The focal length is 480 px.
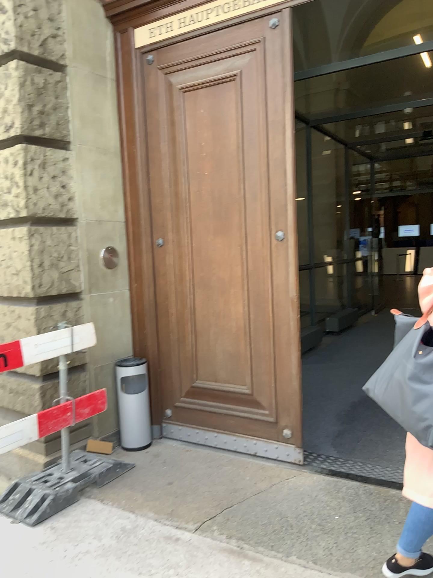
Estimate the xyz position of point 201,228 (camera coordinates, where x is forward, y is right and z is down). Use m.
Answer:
(3.33, -0.12, -0.41)

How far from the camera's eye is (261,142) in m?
3.00

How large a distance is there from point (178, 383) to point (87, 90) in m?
2.17

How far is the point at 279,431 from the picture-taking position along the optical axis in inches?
124

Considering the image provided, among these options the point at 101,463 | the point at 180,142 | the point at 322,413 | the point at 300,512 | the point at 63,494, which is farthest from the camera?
the point at 322,413

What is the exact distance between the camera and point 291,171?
9.67ft

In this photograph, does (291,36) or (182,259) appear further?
(182,259)

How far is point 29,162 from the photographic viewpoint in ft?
9.98

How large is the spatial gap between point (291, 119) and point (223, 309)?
1286mm

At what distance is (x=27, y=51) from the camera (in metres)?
3.00

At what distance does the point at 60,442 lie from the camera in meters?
2.98

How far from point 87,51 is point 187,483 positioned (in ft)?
9.62

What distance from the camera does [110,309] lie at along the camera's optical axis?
3.50 metres

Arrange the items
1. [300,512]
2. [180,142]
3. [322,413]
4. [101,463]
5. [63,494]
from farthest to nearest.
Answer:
[322,413] → [180,142] → [101,463] → [63,494] → [300,512]

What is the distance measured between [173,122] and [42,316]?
158 cm

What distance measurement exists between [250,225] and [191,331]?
2.89 feet

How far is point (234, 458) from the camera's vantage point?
3240mm

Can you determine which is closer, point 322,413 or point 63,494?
point 63,494

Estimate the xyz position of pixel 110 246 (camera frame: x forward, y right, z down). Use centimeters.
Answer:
(350, -78, -30)

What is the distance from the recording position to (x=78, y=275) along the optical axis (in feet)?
10.9

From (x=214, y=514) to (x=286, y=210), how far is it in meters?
1.80

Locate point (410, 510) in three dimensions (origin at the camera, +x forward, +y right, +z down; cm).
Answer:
(178, 71, 82)

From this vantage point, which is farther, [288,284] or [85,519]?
[288,284]
